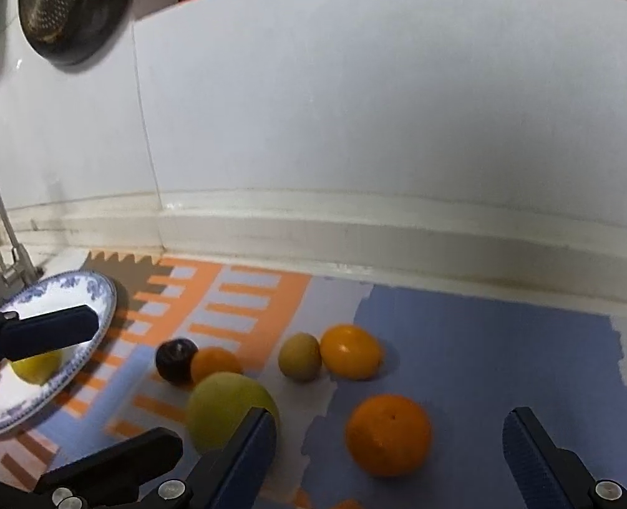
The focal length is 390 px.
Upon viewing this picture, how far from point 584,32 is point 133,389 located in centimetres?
39.3

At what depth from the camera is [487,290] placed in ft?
0.916

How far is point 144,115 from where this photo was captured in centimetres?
34.8

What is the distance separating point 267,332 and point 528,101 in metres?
0.248

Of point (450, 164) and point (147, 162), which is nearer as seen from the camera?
point (450, 164)

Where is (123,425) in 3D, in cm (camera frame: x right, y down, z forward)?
(-12.7, 10.1, 20.8)

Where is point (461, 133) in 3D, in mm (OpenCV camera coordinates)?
(104, -92, 258)

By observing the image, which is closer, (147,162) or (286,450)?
(286,450)

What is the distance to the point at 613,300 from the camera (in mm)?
244

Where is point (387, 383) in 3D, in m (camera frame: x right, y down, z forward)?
(0.042, 0.076, 0.214)

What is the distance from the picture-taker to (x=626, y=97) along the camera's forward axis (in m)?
0.190

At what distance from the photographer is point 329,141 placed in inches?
11.82

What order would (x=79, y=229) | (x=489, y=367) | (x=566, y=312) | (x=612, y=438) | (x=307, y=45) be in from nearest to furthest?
1. (x=612, y=438)
2. (x=489, y=367)
3. (x=566, y=312)
4. (x=307, y=45)
5. (x=79, y=229)

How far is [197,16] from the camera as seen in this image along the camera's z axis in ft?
0.912

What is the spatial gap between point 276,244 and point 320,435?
0.640 feet

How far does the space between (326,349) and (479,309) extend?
0.120 metres

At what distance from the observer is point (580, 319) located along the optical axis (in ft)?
0.757

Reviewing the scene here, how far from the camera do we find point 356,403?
20.5 cm

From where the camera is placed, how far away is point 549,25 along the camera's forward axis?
0.192 meters

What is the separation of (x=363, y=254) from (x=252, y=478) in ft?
0.798

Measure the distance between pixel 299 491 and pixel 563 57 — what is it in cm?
31.1

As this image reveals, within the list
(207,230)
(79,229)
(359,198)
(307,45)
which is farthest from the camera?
(79,229)

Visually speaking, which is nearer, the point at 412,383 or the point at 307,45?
the point at 412,383
